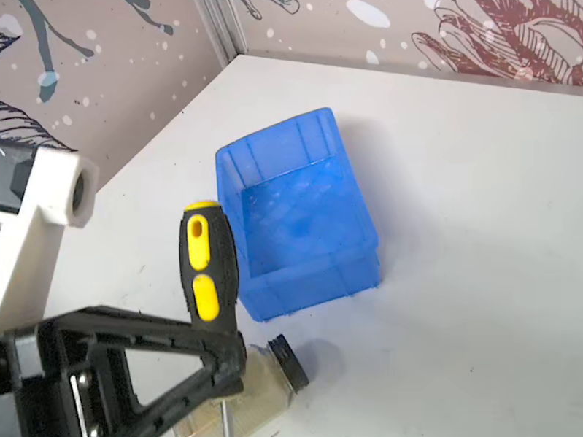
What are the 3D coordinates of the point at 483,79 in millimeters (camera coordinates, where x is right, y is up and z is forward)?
(223, 155, 620)

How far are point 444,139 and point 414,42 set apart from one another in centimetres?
17.4

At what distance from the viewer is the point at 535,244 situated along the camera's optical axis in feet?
1.395

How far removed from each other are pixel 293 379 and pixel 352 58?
0.489 m

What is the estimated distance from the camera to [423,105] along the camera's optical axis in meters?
0.582

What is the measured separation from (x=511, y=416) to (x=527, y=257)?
127 millimetres

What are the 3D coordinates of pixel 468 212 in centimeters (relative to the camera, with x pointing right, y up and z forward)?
(15.5, 0.5, 46.5)

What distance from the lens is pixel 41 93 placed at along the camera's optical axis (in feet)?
2.120

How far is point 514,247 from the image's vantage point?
0.429 m

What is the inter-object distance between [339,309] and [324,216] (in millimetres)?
106

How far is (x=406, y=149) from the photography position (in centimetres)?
54.2

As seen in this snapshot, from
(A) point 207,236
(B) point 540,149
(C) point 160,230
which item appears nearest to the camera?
(A) point 207,236

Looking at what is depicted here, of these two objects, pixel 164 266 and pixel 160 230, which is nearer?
pixel 164 266

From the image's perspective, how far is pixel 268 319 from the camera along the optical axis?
0.450 m

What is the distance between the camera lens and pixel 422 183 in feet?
1.654

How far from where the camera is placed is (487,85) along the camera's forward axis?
57.1cm

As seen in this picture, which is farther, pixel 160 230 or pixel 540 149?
pixel 160 230

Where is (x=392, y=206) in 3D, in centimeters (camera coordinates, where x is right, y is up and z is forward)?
(9.5, 1.1, 49.7)

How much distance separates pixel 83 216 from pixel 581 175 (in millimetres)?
415

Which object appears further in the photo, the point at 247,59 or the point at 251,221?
the point at 247,59

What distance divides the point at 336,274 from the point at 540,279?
153 millimetres

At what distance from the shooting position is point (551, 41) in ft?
1.800

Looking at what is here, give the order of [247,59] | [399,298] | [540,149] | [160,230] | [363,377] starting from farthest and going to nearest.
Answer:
[247,59] → [160,230] → [540,149] → [399,298] → [363,377]
